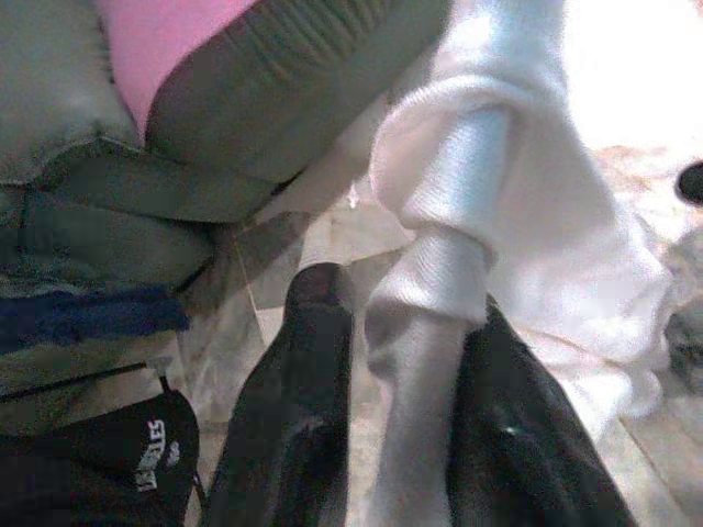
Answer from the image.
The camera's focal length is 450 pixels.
Would you say the spot at x=153, y=208 sits under 42 cm away from the camera?
A: Yes
B: No
B
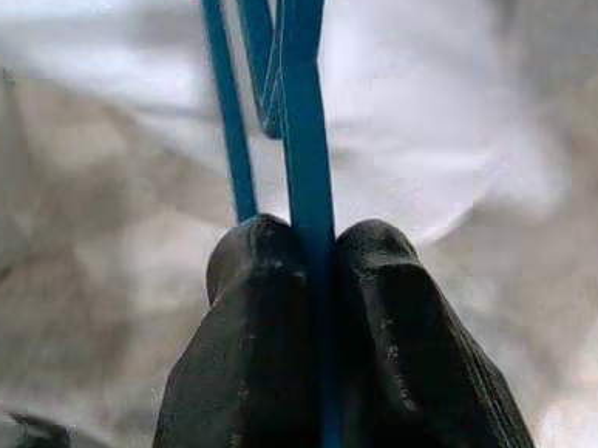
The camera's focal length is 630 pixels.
Would you say the spot at x=532, y=397 sits under 130 cm away from the camera?
A: No
B: Yes
B
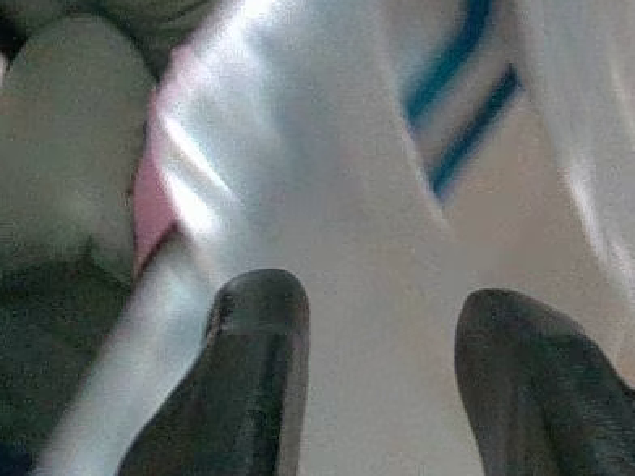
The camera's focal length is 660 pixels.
Would you say the spot at x=572, y=441 sits under 14 cm away from the camera?
A: No
B: Yes
B
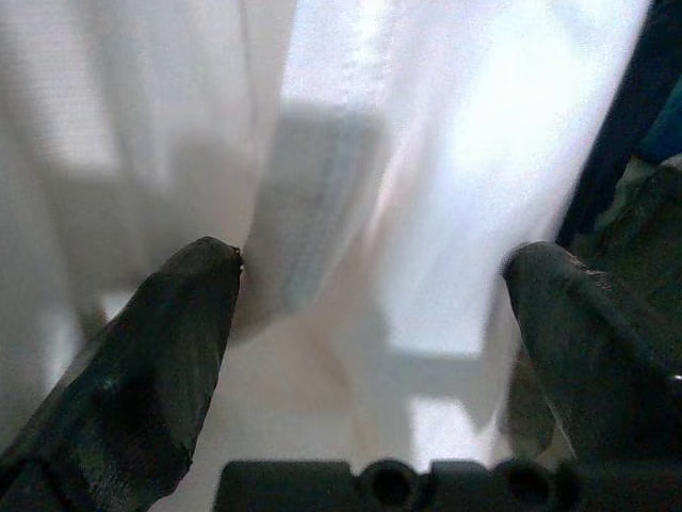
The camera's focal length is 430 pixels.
Would you say the spot at x=617, y=326 sits under 5 cm away from the camera?
A: Yes
B: No
B
